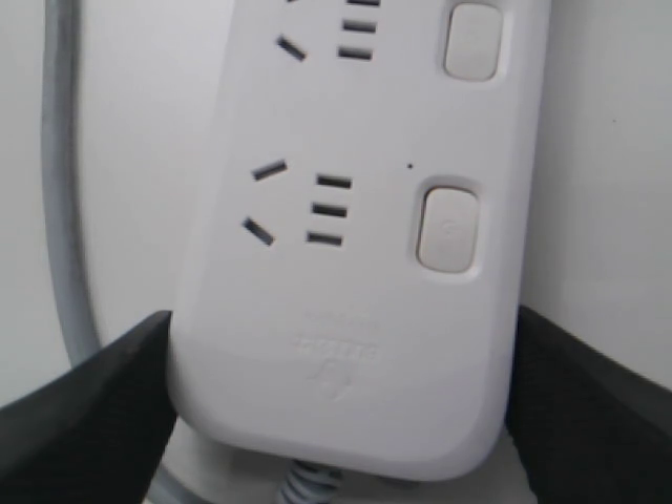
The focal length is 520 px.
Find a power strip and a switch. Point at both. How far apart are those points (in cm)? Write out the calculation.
Power strip: pixel (343, 322), depth ≈ 10.1 cm
Switch: pixel (446, 247), depth ≈ 10.3 cm
Gap across the image ≈ 2.5 cm
Depth gap = 10.3 − 10.1 = 0.2 cm
Total distance = √(gap across the image² + depth gap²) = √(2.5² + 0.2²) = 2.5 cm
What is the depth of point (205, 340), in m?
0.102
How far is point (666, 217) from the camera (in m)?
0.135
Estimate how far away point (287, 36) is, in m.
0.112
